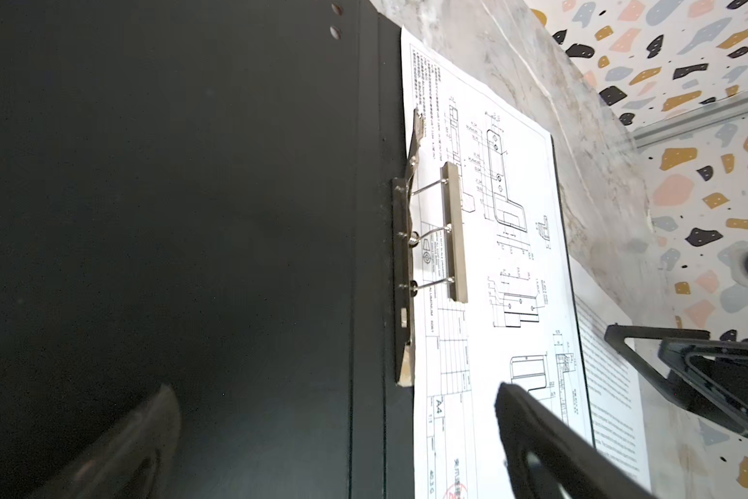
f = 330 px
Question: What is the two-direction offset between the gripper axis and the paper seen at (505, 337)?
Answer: 115 mm right and 73 mm down

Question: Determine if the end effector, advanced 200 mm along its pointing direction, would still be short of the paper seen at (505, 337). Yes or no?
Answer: No

